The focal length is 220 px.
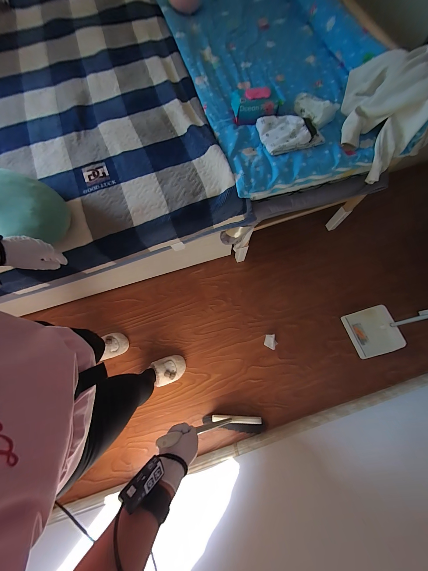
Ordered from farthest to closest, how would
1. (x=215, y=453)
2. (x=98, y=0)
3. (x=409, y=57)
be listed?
(x=98, y=0) → (x=215, y=453) → (x=409, y=57)

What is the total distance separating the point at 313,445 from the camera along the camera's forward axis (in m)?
0.919

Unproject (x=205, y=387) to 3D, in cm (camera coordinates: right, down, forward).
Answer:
(-4.5, 54.9, 118.0)

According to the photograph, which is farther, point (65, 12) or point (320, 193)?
point (65, 12)

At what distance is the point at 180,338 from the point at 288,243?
90.5 cm

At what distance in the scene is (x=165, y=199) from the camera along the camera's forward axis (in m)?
0.812

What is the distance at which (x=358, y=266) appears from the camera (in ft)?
4.485

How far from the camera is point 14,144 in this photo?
90.2cm

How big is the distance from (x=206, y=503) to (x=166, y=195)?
111.5cm

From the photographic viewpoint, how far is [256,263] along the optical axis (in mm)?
1397

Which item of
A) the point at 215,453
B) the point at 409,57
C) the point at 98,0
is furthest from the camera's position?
the point at 98,0

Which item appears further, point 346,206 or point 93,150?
point 346,206

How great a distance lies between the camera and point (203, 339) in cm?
126.0

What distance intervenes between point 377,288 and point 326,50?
1.267 metres

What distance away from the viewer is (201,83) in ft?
3.083

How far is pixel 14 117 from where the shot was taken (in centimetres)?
95.0

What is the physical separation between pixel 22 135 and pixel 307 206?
1.248 meters

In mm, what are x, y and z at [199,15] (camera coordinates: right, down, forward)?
(-79, -1473, 1197)

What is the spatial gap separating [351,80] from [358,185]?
417 millimetres

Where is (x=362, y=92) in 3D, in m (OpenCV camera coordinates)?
(0.578, -0.752, 0.854)

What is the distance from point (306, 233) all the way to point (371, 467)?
3.892ft

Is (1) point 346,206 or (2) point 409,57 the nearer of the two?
(2) point 409,57

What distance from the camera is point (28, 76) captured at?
0.988 m
